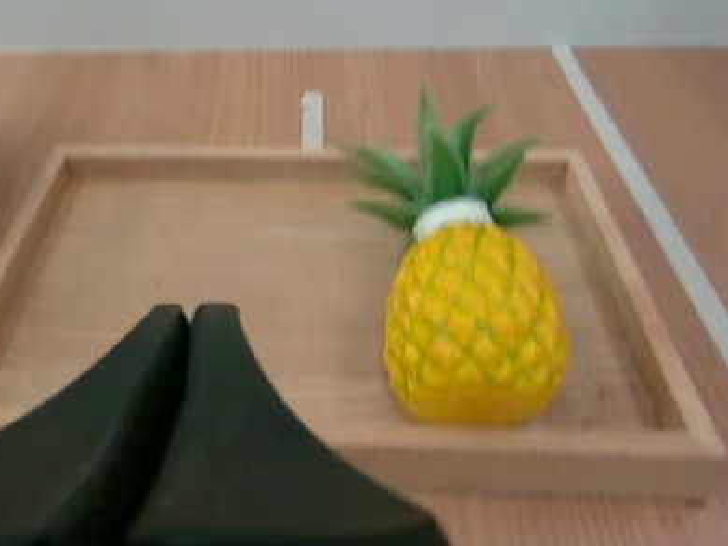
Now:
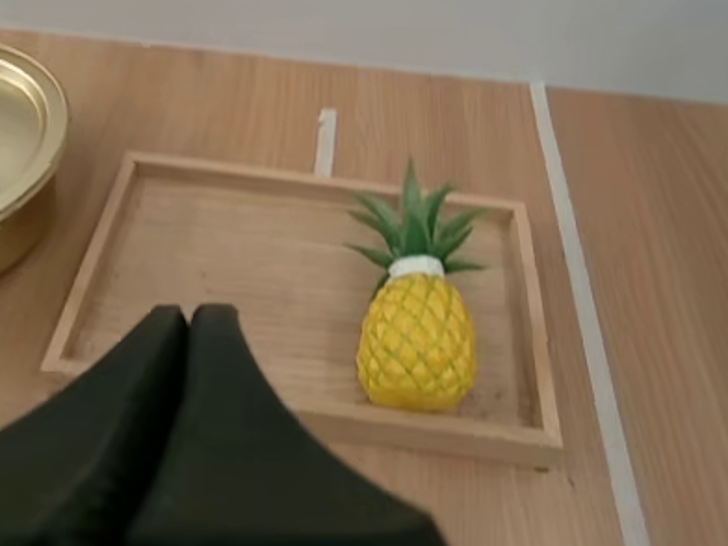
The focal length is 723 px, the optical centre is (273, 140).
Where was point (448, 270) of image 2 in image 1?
[498, 221]
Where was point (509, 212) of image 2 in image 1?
[562, 165]
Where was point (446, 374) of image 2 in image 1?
[527, 349]
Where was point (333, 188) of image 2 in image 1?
[327, 162]
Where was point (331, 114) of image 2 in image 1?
[316, 96]
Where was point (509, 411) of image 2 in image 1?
[625, 416]
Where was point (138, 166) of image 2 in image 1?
[70, 162]
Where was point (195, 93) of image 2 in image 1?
[148, 92]
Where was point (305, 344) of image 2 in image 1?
[307, 357]
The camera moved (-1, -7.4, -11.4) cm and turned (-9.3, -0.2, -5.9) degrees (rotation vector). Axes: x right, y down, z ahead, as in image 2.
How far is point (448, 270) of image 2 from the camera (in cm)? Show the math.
In image 1: (498, 221)
Lens distortion: small
Corrected for the turn = (498, 221) rotated by (9.3, 0.2, 5.9) degrees = (496, 126)
Disparity in y = 126 - 270 = -144 px
Pixels from centre = 126 - 140 = -14 px
Depth = (focal length * move down - pixels from centre * move ahead) / disparity = (723 * (-7.4) - (-14) * (-11.4)) / (-144) = (-5350.2 - 159.6) / (-144) = -5509.8 / (-144) = 38.3 cm
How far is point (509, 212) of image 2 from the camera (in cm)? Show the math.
In image 1: (562, 165)
Lens distortion: small
Corrected for the turn = (562, 165) rotated by (9.3, 0.2, 5.9) degrees = (568, 77)
Disparity in y = 77 - 212 = -135 px
Pixels from centre = 77 - 140 = -63 px
Depth = (focal length * move down - pixels from centre * move ahead) / disparity = (723 * (-7.4) - (-63) * (-11.4)) / (-135) = (-5350.2 - 718.2) / (-135) = -6068.4 / (-135) = 45.0 cm
